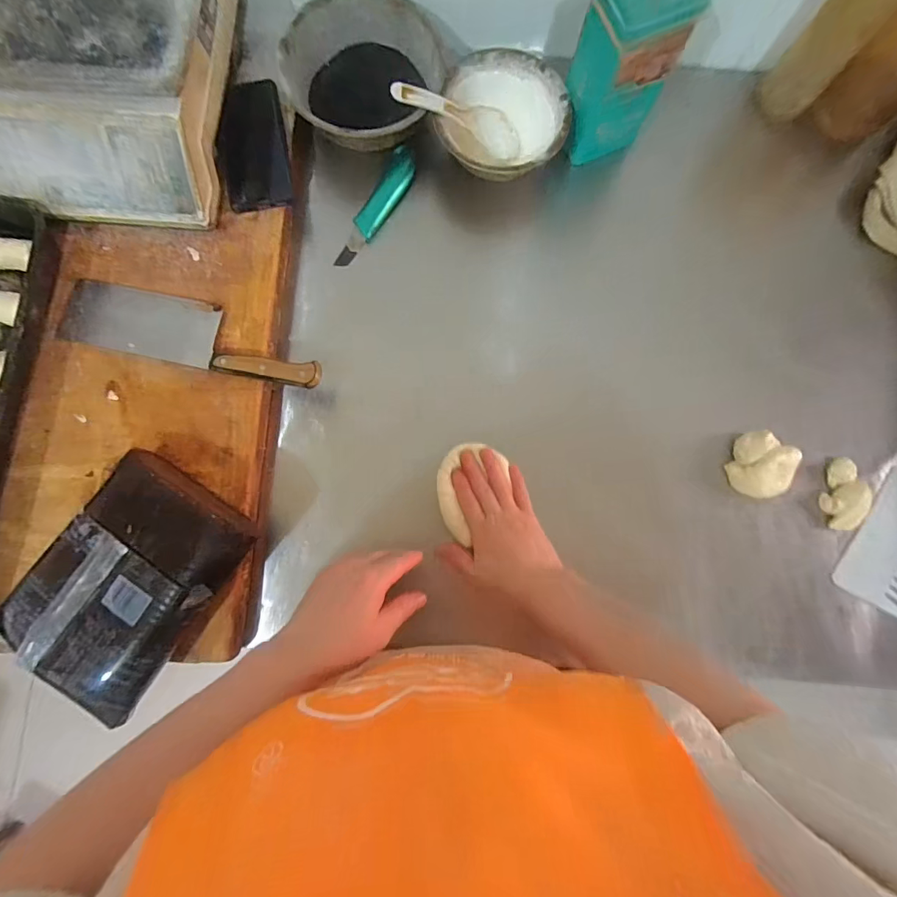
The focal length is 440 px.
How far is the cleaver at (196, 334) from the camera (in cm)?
48.8
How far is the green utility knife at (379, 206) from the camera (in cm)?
55.0
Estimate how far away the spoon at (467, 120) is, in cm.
53.7
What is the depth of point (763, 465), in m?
0.493
